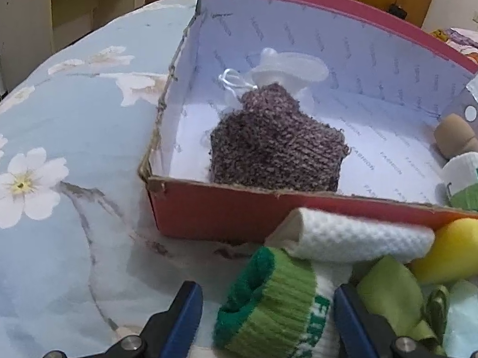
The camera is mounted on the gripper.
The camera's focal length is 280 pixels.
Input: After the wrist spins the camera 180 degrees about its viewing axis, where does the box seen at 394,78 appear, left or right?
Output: left
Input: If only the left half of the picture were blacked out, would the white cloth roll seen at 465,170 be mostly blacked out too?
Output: no
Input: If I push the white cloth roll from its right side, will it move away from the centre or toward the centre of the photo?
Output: toward the centre
